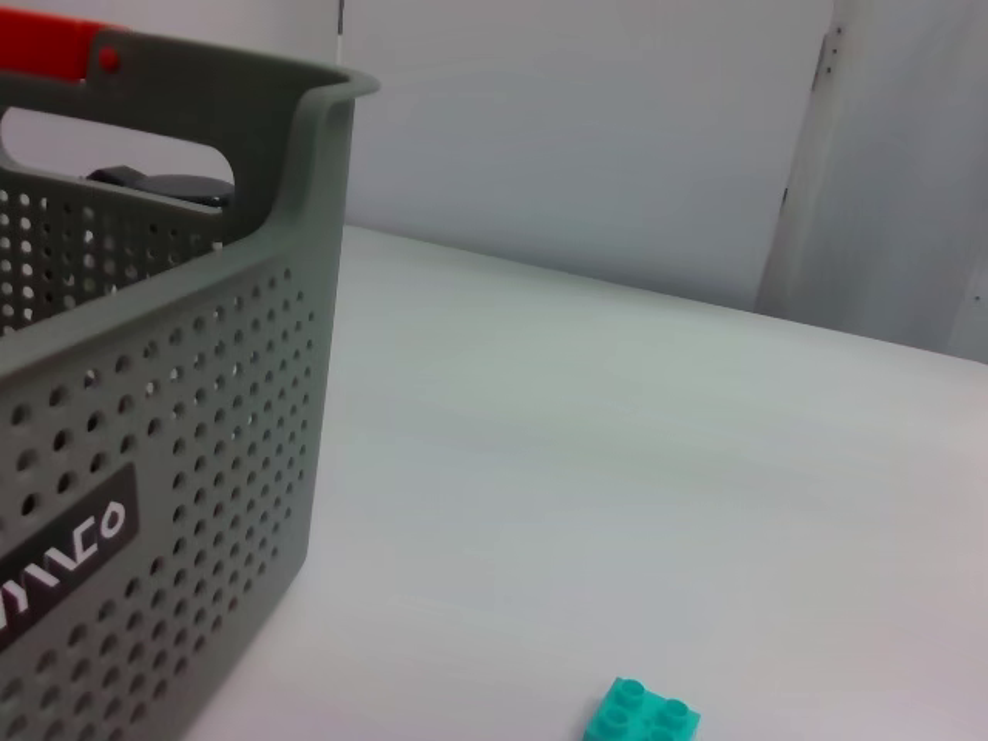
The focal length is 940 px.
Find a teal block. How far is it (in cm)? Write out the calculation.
Location: (641, 715)
Edge pixels: (595, 709), (690, 709)
Span in pixels = 690 - 595 = 95 px
Real span ≈ 3.3 cm
Distance from the camera = focal length × real span / span in pixels = 940 × 3.3 / 95 = 32.7 cm
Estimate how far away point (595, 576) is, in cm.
40.5
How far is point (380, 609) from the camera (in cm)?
36.7
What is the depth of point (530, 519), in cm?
44.1
